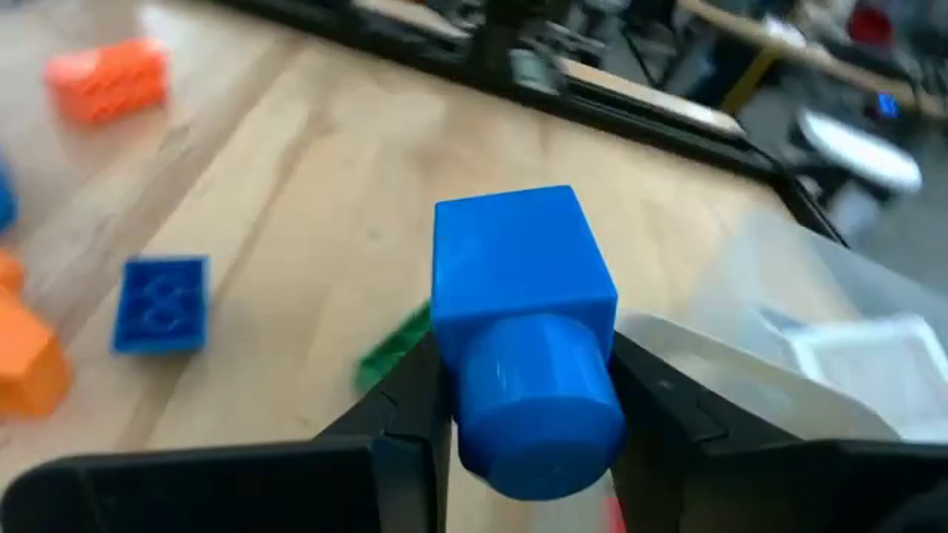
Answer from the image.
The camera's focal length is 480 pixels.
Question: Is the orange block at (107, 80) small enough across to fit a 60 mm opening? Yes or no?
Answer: Yes

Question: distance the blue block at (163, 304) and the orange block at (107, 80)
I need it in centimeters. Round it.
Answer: Roughly 17 cm

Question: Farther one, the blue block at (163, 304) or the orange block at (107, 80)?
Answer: The orange block

